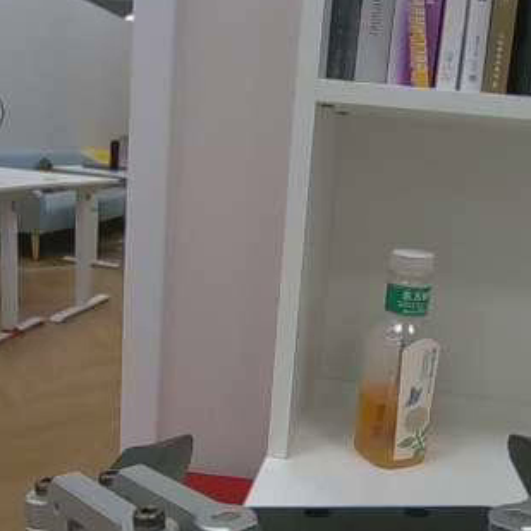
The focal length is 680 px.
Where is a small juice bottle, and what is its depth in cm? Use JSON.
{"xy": [401, 353], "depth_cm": 61.2}
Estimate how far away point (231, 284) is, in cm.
87.4
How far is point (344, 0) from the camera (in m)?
0.608
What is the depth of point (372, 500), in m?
0.578
